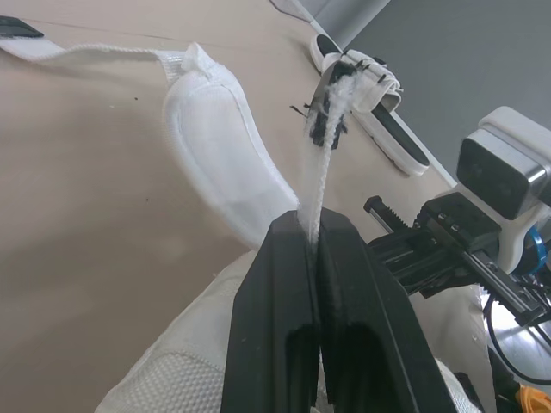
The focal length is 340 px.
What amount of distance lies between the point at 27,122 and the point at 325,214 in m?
0.134

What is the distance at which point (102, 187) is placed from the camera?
14.6 centimetres

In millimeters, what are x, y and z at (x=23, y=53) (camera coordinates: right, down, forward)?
(-108, -65, 145)

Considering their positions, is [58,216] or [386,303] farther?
[58,216]

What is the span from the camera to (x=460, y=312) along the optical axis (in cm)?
33.6

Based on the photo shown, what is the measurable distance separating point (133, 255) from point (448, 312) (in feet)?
0.961

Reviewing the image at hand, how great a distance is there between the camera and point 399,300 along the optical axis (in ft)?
0.205

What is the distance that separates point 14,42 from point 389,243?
207 millimetres

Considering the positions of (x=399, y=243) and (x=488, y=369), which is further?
(x=488, y=369)

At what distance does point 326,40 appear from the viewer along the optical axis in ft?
1.674

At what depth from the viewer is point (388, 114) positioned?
509 millimetres

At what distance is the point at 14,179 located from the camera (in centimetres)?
12.3

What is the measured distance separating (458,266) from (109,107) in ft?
0.674

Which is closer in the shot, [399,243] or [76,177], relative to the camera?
[76,177]

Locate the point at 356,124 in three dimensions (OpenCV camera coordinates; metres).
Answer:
(0.115, -0.115, 0.481)

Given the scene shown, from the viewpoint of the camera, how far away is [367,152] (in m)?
0.437

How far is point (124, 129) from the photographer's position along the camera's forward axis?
17.1 cm
